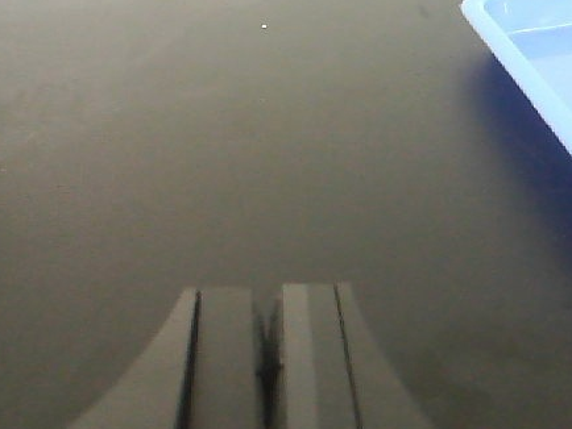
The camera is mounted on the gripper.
Question: Is the separation between the blue tray at pixel (544, 50) and the camera under 700 mm?
Answer: Yep

Question: Of point (468, 209) and point (552, 78), is the latter farther from the camera?
Answer: Yep

Question: Along the viewing direction, how far away is the black countertop at pixel (189, 115)?
Answer: About 424 mm

Question: Please tell me the depth of point (261, 388) as seen from the camera.
Answer: About 90 mm

Question: If I'm looking through this camera, how far away is point (179, 348)?
Answer: About 94 mm

Question: Could you figure out which of point (319, 66) and point (63, 382) is farther away?
Answer: Point (319, 66)

